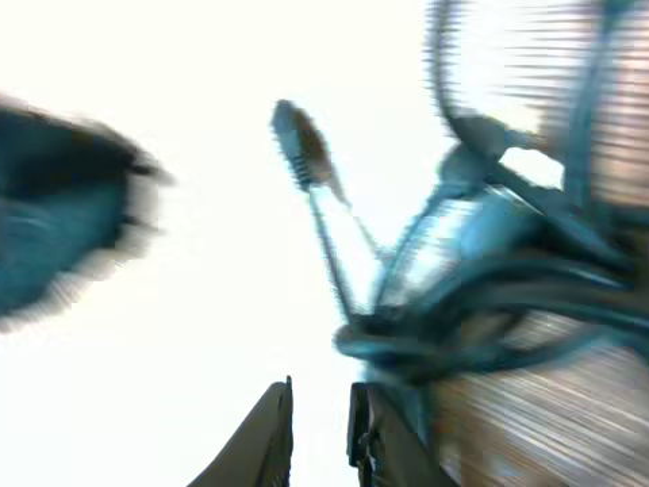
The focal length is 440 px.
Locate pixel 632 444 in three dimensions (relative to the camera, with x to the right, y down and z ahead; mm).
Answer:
(77, 50, 108)

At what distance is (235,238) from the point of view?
194 mm

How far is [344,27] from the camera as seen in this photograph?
0.525ft

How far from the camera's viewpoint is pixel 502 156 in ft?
0.403

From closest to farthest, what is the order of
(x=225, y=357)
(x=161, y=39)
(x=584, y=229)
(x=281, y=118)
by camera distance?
1. (x=584, y=229)
2. (x=281, y=118)
3. (x=225, y=357)
4. (x=161, y=39)

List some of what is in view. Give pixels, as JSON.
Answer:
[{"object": "cables", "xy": [509, 318]}]

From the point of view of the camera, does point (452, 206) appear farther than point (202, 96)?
No

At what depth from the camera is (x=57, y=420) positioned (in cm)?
30.2

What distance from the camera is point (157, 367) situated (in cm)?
23.0

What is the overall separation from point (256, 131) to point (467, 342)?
120 millimetres

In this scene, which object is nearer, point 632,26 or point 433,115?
point 632,26

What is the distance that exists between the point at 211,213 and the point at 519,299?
140mm

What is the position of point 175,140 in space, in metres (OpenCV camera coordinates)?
(-0.075, -0.052, 0.220)

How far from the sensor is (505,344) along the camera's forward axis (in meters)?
0.120

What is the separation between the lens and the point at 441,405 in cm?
13.5

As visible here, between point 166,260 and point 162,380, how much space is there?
63 millimetres

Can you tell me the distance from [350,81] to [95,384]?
0.779ft

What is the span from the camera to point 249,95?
0.619 ft
